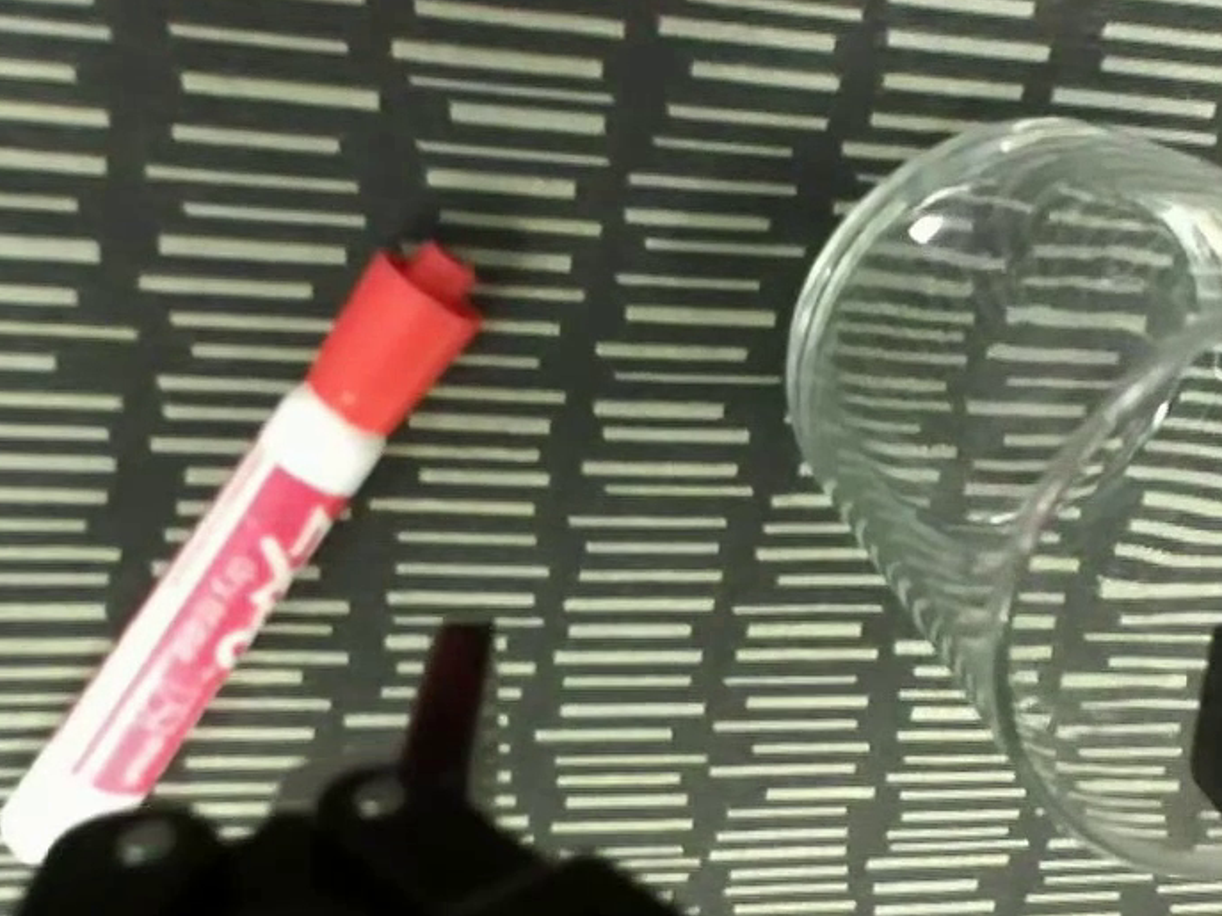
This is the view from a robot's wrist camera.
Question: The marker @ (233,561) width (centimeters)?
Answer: Around 1.7 cm

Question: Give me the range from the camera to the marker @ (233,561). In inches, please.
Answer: Around 7.9 in

